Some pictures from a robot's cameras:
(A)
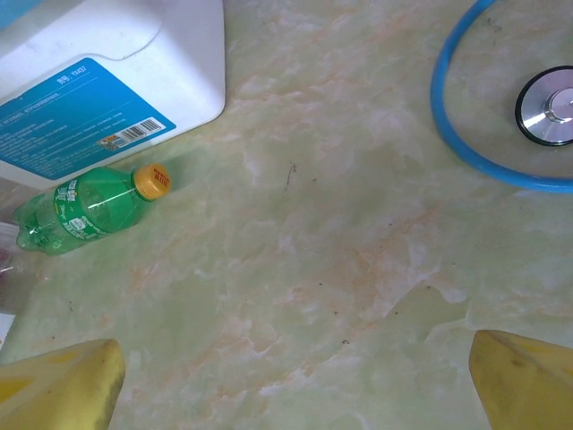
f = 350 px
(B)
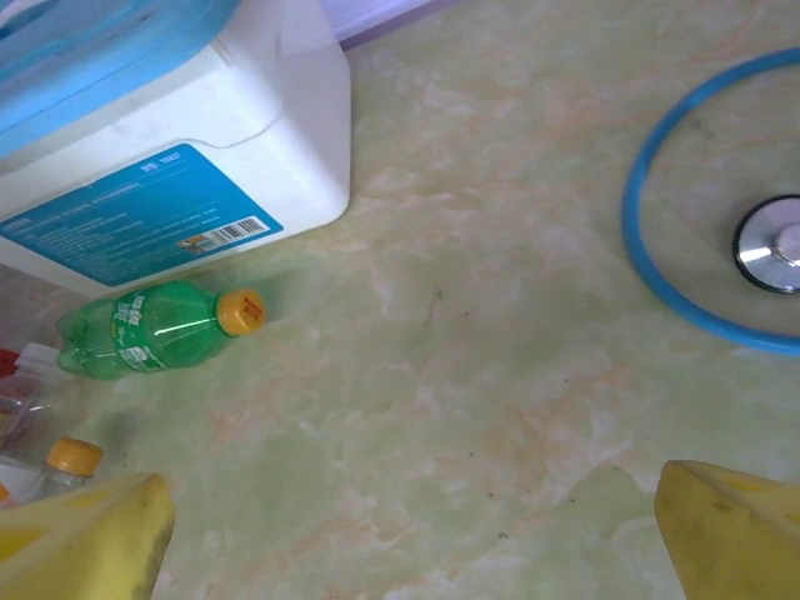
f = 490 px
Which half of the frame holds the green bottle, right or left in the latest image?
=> left
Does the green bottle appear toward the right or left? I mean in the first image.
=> left
